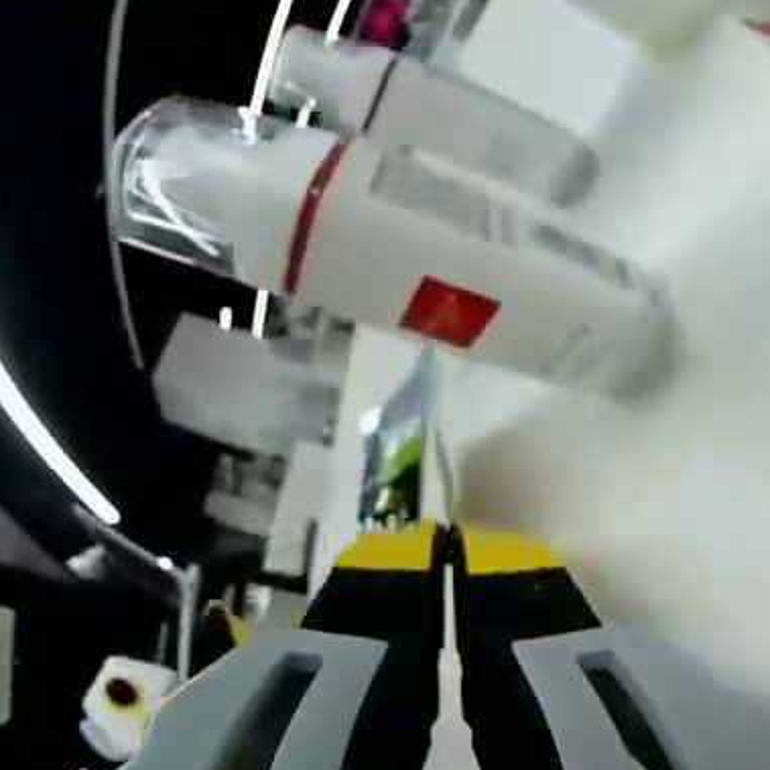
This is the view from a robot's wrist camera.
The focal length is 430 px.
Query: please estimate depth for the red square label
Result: around 8.0cm
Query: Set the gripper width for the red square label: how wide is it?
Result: around 1.5cm
